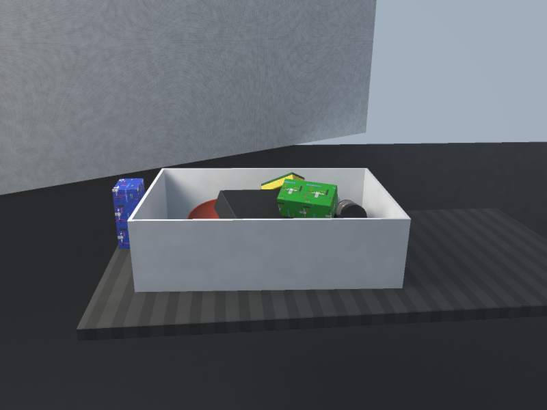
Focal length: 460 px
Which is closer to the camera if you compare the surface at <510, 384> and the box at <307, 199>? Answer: That would be the box at <307, 199>.
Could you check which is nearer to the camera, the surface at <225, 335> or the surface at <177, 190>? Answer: The surface at <177, 190> is nearer.
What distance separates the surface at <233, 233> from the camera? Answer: 0.98 m or so.
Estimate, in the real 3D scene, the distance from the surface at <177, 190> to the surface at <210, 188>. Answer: About 0.10 m.
